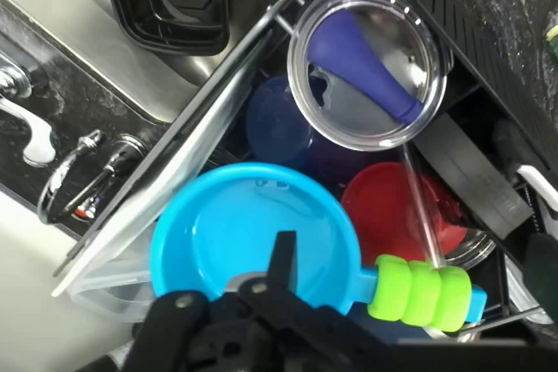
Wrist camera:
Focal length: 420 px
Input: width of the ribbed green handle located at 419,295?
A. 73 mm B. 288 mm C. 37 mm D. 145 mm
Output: C
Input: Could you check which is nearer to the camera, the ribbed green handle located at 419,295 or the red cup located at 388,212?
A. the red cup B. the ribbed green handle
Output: B
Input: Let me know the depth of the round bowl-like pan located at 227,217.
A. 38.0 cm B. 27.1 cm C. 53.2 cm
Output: B
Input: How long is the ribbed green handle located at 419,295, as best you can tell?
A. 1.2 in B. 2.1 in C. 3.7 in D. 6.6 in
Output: B
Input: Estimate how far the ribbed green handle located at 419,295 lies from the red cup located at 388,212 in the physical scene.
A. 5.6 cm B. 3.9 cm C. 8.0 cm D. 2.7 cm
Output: C
